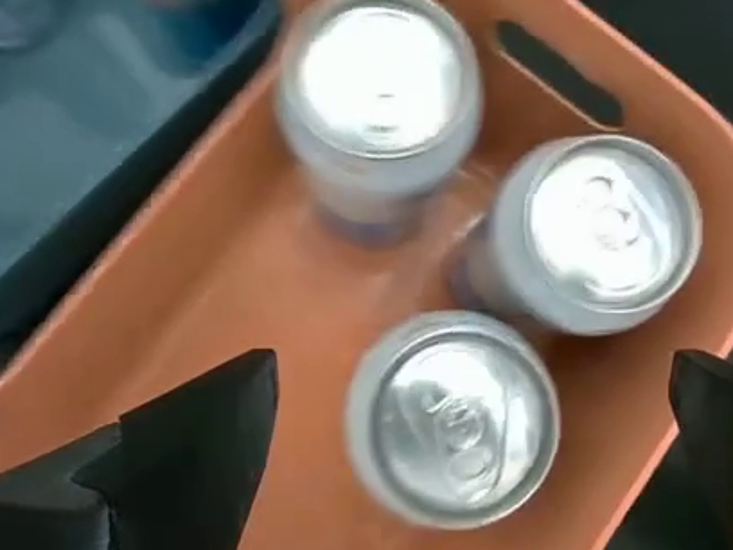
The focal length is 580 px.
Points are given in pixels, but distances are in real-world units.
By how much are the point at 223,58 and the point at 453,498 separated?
17.5 centimetres

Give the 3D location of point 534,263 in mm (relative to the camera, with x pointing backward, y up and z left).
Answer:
(-174, 4, -51)

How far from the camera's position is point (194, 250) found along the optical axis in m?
0.264

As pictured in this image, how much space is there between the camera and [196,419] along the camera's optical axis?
0.078m

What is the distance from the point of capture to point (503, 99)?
0.245m

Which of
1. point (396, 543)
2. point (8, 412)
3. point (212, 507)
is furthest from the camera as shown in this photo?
point (396, 543)

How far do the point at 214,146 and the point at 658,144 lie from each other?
16.1 centimetres

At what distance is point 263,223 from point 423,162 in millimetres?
130

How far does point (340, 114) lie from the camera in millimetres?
173

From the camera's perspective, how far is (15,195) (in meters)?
0.294

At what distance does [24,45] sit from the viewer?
0.985ft

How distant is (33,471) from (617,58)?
199 millimetres

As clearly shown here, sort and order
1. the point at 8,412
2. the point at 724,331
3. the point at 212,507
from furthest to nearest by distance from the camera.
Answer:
the point at 8,412 > the point at 724,331 > the point at 212,507

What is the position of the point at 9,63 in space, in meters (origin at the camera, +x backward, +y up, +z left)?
(-0.299, 0.103, 0.173)

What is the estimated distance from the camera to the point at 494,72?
0.768 feet

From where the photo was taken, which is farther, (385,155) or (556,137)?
(556,137)

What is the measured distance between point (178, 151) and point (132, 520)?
206 millimetres

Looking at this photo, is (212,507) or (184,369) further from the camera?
(184,369)

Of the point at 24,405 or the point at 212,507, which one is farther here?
the point at 24,405

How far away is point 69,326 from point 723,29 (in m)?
0.363

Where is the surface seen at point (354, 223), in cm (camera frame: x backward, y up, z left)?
(-25.2, 2.2, 0.4)

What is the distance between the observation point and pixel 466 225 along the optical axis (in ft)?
0.959

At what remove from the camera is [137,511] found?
65mm
